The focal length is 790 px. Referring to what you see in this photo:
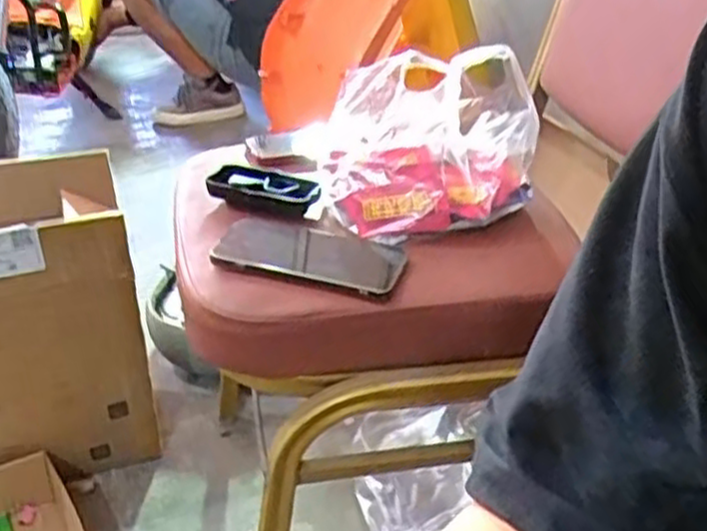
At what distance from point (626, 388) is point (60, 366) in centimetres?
85.0

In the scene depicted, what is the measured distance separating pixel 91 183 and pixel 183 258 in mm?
506

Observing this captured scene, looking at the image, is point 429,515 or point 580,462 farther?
point 429,515

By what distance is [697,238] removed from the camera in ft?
1.005

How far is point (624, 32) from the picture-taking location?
871 millimetres

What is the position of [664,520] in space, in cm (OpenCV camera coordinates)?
(14.3, 11.7, 36.3)

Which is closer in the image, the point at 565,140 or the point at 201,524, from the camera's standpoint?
the point at 201,524

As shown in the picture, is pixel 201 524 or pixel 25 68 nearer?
pixel 201 524

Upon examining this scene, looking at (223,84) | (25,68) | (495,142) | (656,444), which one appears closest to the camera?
(656,444)

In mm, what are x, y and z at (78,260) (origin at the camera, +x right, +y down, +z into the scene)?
(-338, -7, 966)

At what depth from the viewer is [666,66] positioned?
877 millimetres

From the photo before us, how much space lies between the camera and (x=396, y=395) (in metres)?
0.688

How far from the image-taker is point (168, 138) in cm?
237.6

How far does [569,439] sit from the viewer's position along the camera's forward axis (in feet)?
1.237

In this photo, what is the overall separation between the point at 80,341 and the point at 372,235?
0.480m

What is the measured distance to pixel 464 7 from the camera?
62.48 inches

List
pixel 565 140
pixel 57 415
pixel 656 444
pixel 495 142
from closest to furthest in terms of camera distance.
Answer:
pixel 656 444
pixel 495 142
pixel 57 415
pixel 565 140

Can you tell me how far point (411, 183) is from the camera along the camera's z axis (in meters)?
0.749

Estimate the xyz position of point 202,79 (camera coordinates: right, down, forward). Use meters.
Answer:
(-0.475, -0.585, 2.472)

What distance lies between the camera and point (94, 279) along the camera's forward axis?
992 mm

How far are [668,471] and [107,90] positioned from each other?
270.6 cm

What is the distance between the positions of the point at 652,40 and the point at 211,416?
856 mm

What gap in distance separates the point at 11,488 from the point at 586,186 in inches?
44.95
